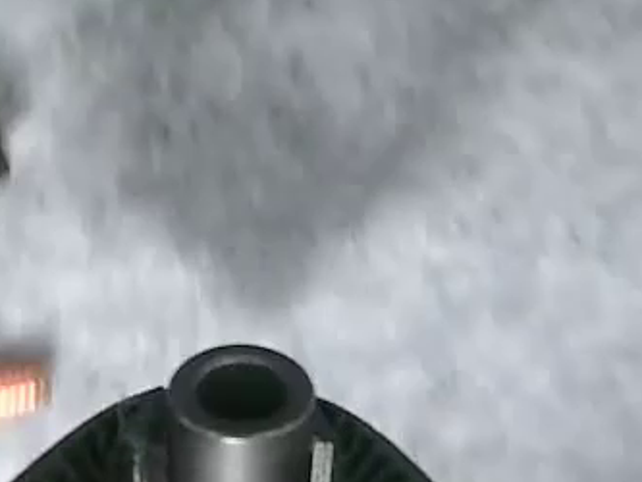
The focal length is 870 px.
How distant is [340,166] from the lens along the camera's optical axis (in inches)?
5.18

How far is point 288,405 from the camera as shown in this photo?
0.11 meters

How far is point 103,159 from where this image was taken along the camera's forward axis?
4.87 inches

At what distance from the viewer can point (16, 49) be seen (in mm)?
112

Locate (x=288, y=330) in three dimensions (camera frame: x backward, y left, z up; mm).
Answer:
(-149, 6, -15)

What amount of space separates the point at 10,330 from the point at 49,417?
0.02 metres

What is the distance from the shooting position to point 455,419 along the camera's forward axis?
0.556 feet

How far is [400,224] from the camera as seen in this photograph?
0.14m

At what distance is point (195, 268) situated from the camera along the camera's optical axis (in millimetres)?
138

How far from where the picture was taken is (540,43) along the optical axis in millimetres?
125

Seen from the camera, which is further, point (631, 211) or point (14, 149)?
point (631, 211)

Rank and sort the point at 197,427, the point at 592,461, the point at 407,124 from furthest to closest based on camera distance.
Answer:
the point at 592,461, the point at 407,124, the point at 197,427

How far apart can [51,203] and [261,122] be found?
0.03 m

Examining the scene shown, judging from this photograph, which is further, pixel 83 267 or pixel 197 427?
pixel 83 267

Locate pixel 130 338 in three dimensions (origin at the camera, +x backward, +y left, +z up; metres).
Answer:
(-0.144, 0.032, -0.016)

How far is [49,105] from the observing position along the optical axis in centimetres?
11.8

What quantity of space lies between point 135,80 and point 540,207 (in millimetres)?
67

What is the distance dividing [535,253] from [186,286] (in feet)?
0.19

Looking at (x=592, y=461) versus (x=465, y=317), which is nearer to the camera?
(x=465, y=317)

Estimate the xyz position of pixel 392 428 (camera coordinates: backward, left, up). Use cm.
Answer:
(-16.8, -1.4, -3.7)

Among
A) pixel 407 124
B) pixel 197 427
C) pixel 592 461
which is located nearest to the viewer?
pixel 197 427
